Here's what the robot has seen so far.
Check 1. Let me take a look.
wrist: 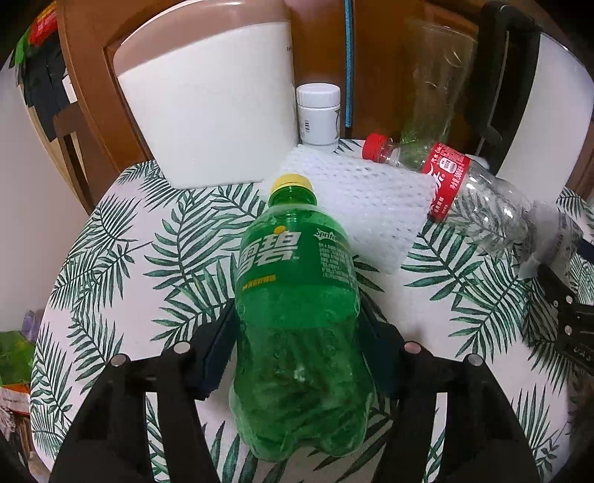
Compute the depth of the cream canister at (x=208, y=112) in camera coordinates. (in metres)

Roughly 0.149 m.

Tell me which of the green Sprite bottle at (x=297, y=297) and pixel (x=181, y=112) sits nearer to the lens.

The green Sprite bottle at (x=297, y=297).

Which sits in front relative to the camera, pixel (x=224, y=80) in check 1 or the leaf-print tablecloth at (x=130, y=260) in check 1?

Pixel (x=224, y=80) in check 1.

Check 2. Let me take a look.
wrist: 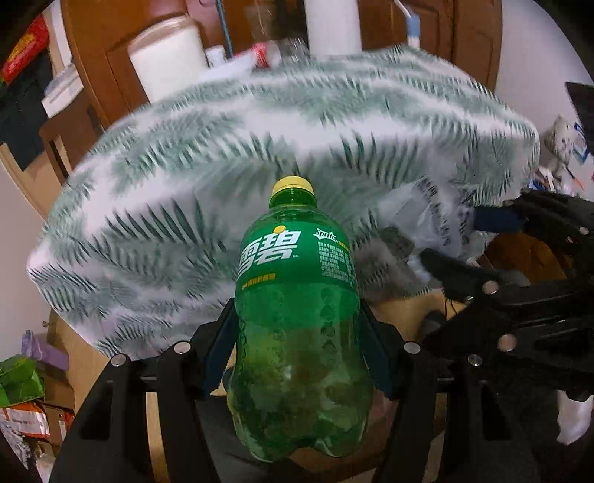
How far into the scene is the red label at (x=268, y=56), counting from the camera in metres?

Roughly 0.314 m.

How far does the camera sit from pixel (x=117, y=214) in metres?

Roughly 0.146 m.

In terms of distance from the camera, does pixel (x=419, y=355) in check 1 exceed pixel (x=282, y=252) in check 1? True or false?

False.

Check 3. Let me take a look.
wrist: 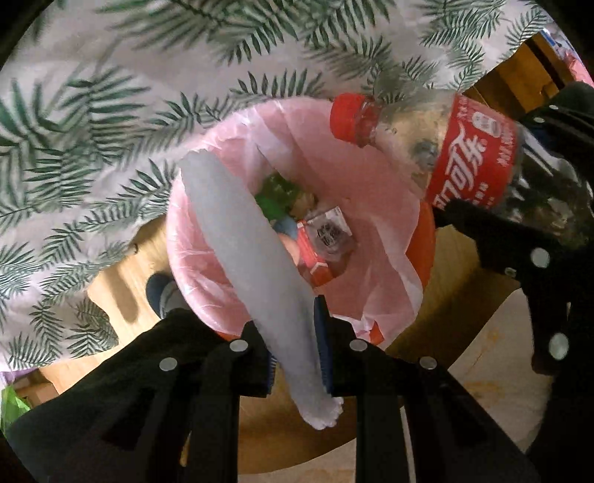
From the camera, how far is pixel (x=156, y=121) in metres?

Roughly 0.141 m.

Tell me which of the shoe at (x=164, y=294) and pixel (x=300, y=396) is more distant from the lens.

The shoe at (x=164, y=294).

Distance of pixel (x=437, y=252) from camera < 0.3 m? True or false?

False.

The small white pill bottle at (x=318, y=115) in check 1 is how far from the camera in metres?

Roughly 0.195 m.

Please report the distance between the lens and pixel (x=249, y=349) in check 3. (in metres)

Roughly 0.080 m.

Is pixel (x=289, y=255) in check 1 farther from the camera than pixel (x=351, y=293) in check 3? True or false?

False.

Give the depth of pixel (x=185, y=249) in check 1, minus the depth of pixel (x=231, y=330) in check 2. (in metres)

0.078 m.

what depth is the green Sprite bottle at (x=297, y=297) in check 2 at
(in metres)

Roughly 0.082 m.

